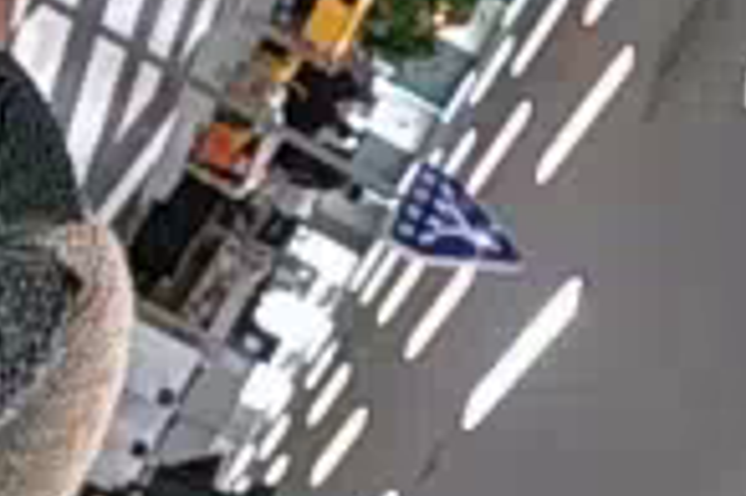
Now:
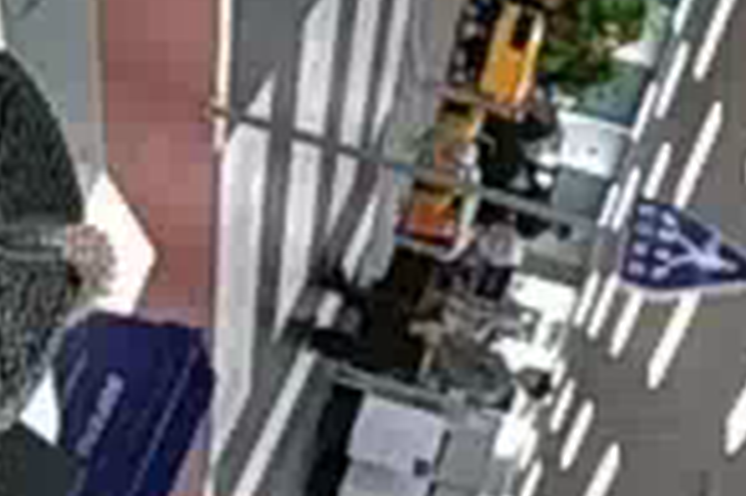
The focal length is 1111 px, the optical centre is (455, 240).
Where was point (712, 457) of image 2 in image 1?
[449, 432]
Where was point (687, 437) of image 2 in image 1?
[430, 410]
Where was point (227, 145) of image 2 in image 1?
[25, 24]
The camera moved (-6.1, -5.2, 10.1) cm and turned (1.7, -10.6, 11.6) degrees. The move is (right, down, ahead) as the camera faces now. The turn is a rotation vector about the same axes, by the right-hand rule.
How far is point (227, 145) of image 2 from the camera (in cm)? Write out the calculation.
In image 1: (25, 24)
Lens distortion: small
Without the rotation = (25, 24) rotated by (-1.7, 10.6, -11.6) degrees = (219, 134)
Disparity in y = 134 - 145 = -11 px
Pixels from centre = 134 - 240 = -106 px
Depth = (focal length × move down - pixels from centre × move ahead) / disparity = (1111 × (-5.2) - (-106) × 10.1) / (-11) = (-5777.2 - (-1070.6)) / (-11) = -4706.6 / (-11) = 427.9 cm
